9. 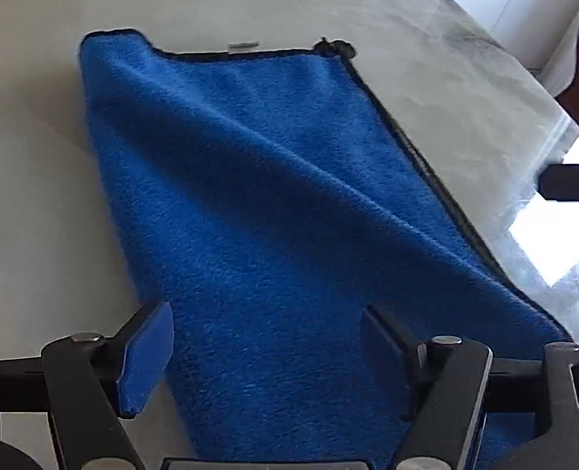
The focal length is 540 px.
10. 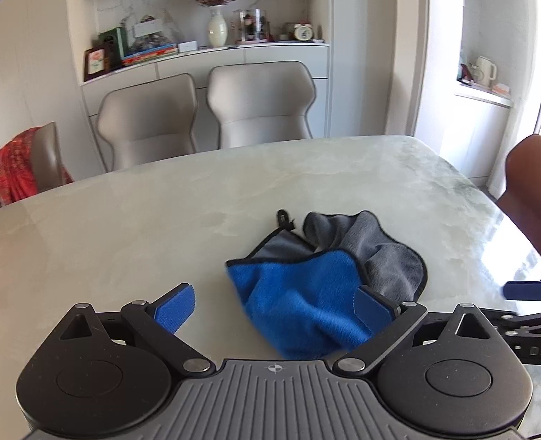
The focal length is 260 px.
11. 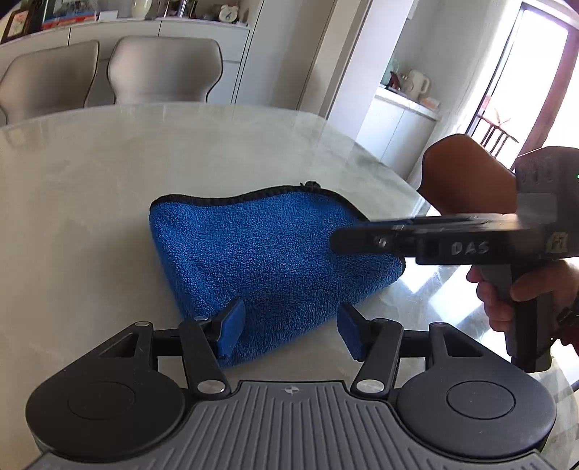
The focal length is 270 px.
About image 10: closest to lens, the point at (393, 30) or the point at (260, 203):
the point at (260, 203)
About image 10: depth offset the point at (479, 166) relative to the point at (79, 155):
529 millimeters
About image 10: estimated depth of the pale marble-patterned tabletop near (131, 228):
383 millimeters
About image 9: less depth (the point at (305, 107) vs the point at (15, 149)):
the point at (15, 149)
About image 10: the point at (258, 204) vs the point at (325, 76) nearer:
the point at (258, 204)
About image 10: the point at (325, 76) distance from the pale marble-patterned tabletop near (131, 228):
1221 millimeters
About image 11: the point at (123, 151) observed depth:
293 millimeters
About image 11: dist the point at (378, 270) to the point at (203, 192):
192 millimeters
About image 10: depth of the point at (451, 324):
69 millimeters
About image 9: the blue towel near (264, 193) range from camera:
240 millimeters
